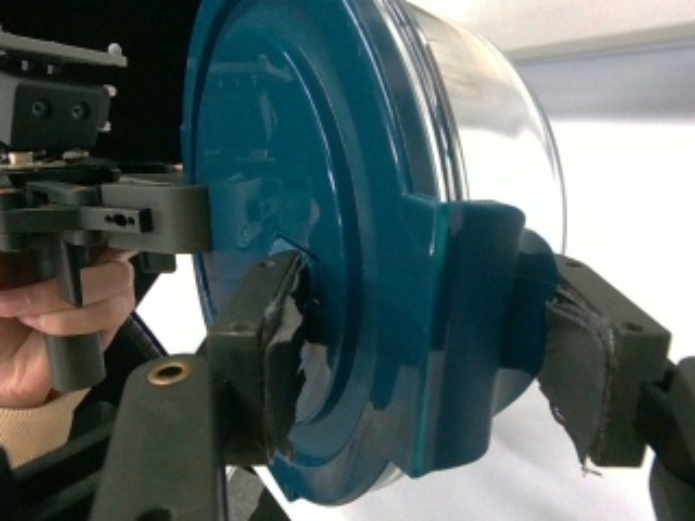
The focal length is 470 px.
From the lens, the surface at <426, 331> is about 6.9 centimetres away.
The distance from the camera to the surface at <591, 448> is 7.0 centimetres.
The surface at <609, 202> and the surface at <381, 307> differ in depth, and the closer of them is the surface at <381, 307>.
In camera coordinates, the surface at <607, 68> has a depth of 24.5 centimetres.
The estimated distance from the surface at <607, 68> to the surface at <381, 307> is 24.1 centimetres.
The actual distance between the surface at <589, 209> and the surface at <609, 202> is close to 0.9 centimetres.
